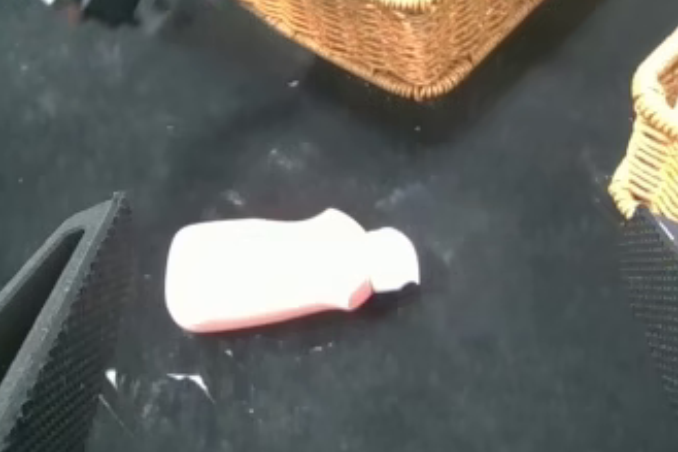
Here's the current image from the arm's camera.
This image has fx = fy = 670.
Report the vector from the camera to the pink bottle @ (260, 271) as three numbers in inches, with axes x right, y up, z backward.
[-1.2, -0.3, -12.1]
